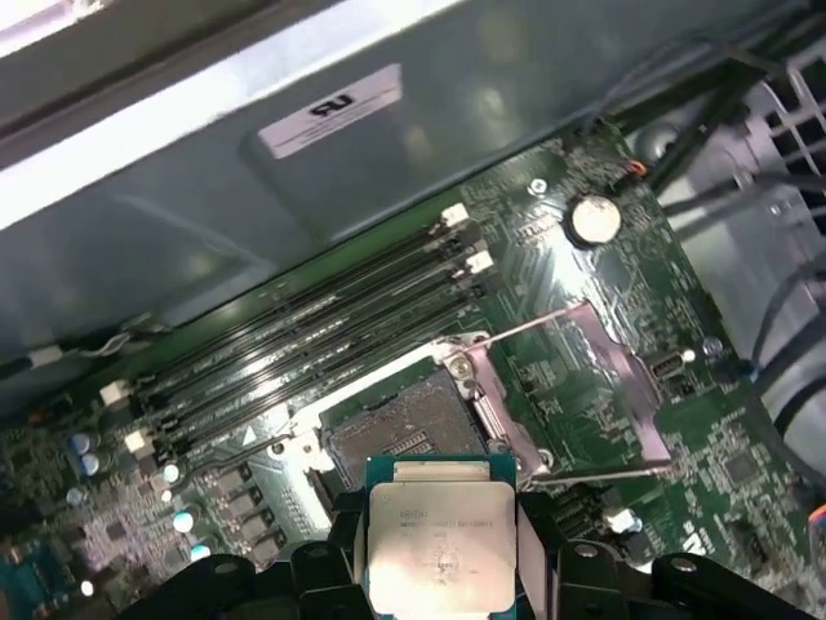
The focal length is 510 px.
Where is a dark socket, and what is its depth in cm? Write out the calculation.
Pixel: (402, 433)
Edge pixels: (337, 473), (466, 408)
Size in pixels = sqrt((466 - 337)**2 + (473 - 408)**2) = 144 px
Real size ~ 5.9 cm
Distance from the camera = focal length * real size / size in pixels = 510 * 5.9 / 144 = 20.9 cm
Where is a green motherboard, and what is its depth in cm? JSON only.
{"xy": [723, 466], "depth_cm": 21.7}
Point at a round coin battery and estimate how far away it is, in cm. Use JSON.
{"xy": [594, 220], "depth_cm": 21.2}
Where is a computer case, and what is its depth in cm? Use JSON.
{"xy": [195, 247], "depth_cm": 14.3}
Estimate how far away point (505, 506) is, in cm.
14.5
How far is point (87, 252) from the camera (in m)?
0.11
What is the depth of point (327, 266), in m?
0.21
